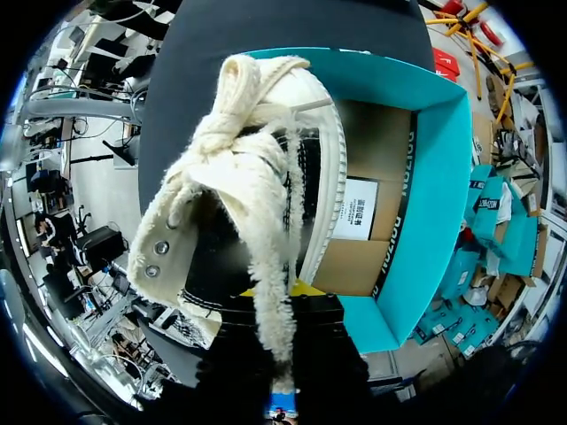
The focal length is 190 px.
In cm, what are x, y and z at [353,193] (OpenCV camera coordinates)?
(12.1, -3.1, 30.9)

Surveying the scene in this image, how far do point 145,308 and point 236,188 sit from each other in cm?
224.8

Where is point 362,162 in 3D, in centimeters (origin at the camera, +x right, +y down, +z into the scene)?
(13.4, -8.3, 29.2)

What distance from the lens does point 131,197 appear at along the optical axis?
129.7 cm

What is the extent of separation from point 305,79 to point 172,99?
1.279 ft

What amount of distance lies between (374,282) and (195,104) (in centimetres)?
53.1

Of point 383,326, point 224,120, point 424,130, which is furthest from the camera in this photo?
point 383,326

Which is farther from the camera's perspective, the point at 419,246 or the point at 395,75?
the point at 419,246

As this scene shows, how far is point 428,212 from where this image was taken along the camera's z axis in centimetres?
21.1

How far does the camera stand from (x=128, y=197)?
1310 mm

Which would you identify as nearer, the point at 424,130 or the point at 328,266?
the point at 424,130

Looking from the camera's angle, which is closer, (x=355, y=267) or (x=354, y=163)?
(x=354, y=163)

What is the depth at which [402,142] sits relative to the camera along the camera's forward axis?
265mm

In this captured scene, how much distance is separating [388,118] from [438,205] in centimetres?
17.1

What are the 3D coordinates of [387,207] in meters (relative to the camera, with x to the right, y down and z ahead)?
(0.187, -0.006, 0.302)

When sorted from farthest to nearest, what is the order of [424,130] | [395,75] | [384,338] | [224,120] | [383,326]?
[383,326], [384,338], [424,130], [395,75], [224,120]

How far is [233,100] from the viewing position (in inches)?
3.11

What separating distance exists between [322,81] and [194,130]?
0.265 meters

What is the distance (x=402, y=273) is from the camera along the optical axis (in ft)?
0.845

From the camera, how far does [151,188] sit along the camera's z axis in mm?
382

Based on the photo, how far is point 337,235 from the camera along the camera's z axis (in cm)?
33.3

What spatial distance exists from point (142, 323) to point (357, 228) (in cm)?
115.1

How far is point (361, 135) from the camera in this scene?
27.8 cm
